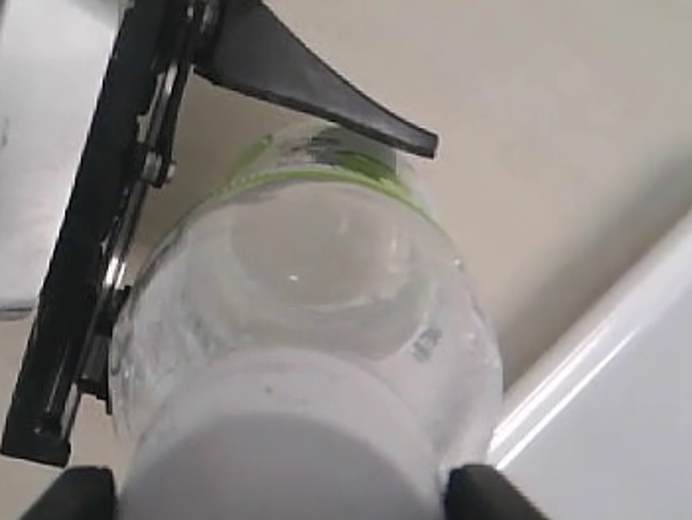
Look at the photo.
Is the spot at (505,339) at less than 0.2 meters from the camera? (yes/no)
no
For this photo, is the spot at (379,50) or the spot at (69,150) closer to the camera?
spot at (69,150)
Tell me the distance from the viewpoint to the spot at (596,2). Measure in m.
0.345
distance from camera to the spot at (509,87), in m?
0.342
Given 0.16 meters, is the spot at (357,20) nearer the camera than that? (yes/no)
no
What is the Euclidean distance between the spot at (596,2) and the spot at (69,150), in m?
0.227
